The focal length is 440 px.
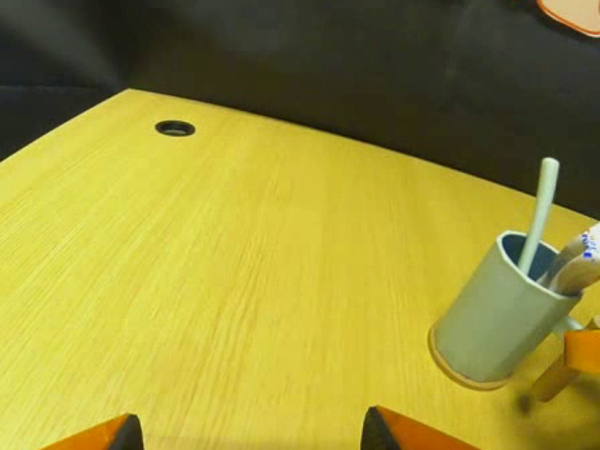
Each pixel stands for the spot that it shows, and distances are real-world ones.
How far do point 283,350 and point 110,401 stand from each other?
0.410ft

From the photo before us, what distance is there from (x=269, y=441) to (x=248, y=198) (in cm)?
28.5

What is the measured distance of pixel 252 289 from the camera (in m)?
0.33

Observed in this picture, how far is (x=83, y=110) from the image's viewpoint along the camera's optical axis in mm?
573

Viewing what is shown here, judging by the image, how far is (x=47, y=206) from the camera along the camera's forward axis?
0.35m

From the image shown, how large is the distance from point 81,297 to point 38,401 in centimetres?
9.8

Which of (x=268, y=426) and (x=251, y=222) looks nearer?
(x=268, y=426)

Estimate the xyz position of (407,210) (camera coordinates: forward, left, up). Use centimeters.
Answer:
(51.3, -13.2, 2.0)

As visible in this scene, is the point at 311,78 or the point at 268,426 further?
the point at 311,78

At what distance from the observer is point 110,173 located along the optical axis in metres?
0.42

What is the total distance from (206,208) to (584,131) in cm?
62.0

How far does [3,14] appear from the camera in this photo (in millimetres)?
448

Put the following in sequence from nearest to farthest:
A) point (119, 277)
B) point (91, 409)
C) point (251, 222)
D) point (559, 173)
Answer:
point (91, 409), point (119, 277), point (251, 222), point (559, 173)

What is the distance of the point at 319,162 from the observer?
0.56 m

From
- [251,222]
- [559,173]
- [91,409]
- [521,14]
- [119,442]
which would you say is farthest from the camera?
[559,173]

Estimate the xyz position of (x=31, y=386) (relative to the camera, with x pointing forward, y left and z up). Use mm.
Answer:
(203, 159, -109)

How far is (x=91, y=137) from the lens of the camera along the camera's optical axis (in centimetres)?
47.7

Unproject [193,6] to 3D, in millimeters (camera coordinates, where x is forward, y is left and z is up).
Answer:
(512, 139, 349)

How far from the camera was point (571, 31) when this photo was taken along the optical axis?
49.3 centimetres

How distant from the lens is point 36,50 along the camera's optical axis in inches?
19.38

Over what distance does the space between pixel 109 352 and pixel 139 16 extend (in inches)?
20.68

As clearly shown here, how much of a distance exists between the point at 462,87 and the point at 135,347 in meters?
0.57

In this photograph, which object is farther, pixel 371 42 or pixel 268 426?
pixel 371 42
